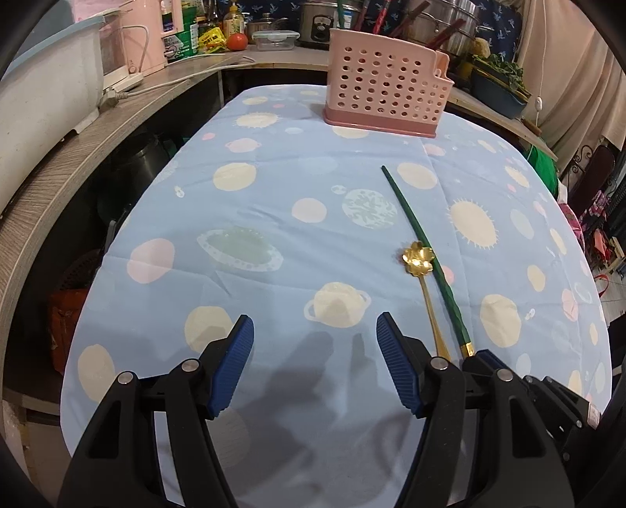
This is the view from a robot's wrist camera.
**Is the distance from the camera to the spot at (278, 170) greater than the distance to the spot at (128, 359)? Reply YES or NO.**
YES

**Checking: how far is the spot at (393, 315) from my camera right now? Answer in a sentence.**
In this image, the depth of the spot at (393, 315) is roughly 158 millimetres.

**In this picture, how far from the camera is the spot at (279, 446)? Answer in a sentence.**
The range from the camera to the spot at (279, 446) is 106 millimetres.

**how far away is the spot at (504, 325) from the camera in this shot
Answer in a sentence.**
The spot at (504, 325) lies at roughly 154 millimetres from the camera.

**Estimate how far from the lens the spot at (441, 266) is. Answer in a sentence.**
From the lens, the spot at (441, 266) is about 184 millimetres away.

